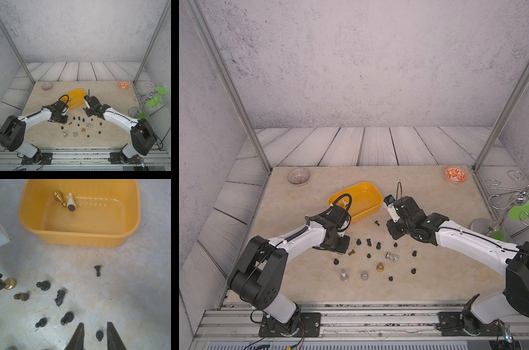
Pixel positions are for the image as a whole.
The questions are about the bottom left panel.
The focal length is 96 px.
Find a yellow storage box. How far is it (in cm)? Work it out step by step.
Pixel: (79, 238)
Endpoints: (17, 213), (140, 213)
Size in pixels = 140 - 17 = 123 px
True size ≈ 23.8 cm
Distance = focal length × true size / size in pixels = 96 × 23.8 / 123 = 18.6 cm
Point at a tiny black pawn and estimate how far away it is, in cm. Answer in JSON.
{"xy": [99, 335], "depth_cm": 19.2}
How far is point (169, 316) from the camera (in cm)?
20.9
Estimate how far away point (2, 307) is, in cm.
21.0
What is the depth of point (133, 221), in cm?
20.5
